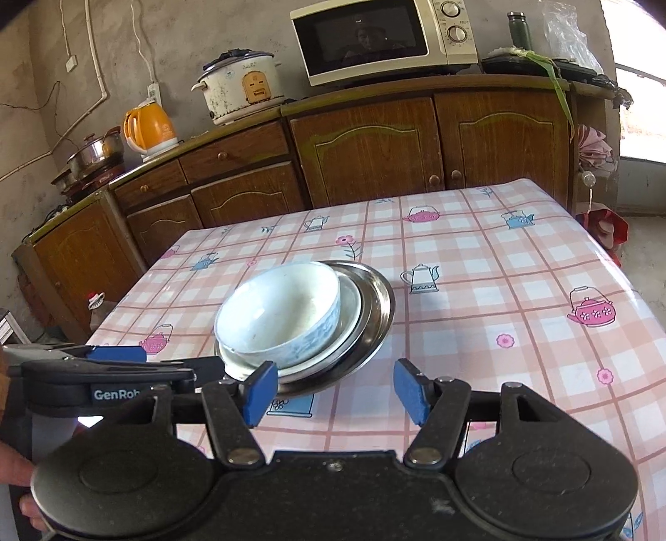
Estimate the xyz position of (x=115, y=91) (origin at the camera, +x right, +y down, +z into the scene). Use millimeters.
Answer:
(-1220, -1127, 1135)

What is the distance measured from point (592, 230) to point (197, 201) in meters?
1.496

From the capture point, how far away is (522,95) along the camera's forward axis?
0.597 m

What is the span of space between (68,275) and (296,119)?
1.112 meters

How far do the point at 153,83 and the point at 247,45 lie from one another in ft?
1.780

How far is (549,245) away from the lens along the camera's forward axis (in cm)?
39.6

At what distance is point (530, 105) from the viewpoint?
0.606 metres

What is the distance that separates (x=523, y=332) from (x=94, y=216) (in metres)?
1.397

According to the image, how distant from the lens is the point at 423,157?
30.65 inches

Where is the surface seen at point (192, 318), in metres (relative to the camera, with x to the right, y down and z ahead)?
(-0.234, 0.043, 0.478)

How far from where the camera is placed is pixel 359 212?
0.649 m

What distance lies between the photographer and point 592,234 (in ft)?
2.885

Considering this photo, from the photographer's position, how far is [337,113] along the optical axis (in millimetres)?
747

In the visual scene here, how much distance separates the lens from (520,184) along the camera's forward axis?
0.592 metres

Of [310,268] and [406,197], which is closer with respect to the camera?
[310,268]

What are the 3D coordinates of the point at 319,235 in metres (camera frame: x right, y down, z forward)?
(-0.027, -0.111, 0.603)

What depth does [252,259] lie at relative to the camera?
58.8cm

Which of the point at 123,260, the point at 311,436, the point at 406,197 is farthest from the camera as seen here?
the point at 123,260

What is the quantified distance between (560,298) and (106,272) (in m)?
1.451

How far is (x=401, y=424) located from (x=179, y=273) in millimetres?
565

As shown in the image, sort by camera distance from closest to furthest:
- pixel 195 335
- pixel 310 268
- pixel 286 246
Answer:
pixel 310 268 < pixel 195 335 < pixel 286 246

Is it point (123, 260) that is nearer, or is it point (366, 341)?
point (366, 341)

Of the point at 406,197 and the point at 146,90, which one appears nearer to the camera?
the point at 406,197
